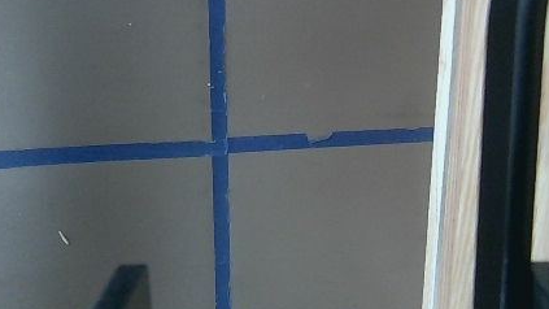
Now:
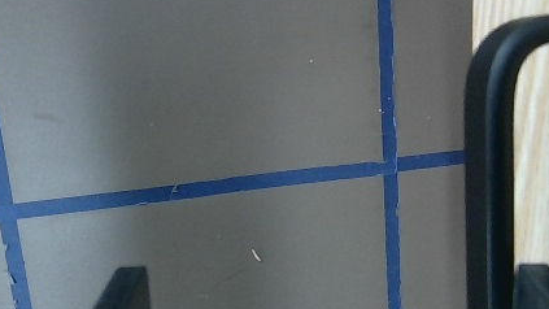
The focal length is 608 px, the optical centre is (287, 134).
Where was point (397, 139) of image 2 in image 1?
[228, 118]
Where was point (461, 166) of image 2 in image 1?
[297, 151]
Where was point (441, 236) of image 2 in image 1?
[276, 227]
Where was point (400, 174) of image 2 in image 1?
[231, 156]
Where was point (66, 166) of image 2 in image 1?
out of view
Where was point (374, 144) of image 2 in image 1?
[202, 122]
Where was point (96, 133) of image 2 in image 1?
out of view
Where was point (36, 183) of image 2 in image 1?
out of view
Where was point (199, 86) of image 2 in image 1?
out of view
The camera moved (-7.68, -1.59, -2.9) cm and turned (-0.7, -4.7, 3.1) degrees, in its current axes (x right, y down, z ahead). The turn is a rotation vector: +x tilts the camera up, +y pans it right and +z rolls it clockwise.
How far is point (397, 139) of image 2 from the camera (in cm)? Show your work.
Same point in image 1: (228, 118)
Lens distortion: small
Corrected for the turn = (228, 118) rotated by (0.7, 4.7, -3.1) degrees = (277, 113)
Shift in x = 277 − 397 = -120 px
Pixels from centre = 277 − 287 = -10 px
Depth = (focal length × move right − pixels from centre × move ahead) / shift = (608 × (-7.68) − (-10) × (-2.9)) / (-120) = (-4669.44 − 29) / (-120) = -4698.44 / (-120) = 39.2 cm
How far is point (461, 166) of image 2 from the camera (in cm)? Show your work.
Same point in image 1: (297, 151)
Lens distortion: small
Corrected for the turn = (297, 151) rotated by (0.7, 4.7, -3.1) degrees = (348, 142)
Shift in x = 348 − 461 = -113 px
Pixels from centre = 348 − 287 = 61 px
Depth = (focal length × move right − pixels from centre × move ahead) / shift = (608 × (-7.68) − 61 × (-2.9)) / (-113) = (-4669.44 − (-176.9)) / (-113) = -4492.54 / (-113) = 39.8 cm
